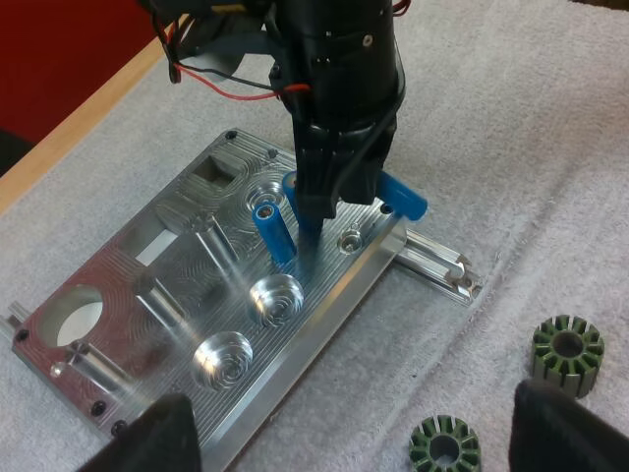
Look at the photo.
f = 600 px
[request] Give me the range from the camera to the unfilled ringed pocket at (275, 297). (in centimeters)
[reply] about 40.7 cm
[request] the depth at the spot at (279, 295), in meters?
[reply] about 0.407 m
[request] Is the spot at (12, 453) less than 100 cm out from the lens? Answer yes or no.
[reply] yes
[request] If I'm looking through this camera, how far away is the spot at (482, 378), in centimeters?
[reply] about 40.0 cm
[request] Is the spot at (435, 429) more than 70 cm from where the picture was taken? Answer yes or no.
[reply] no
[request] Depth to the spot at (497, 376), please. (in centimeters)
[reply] about 39.9 cm
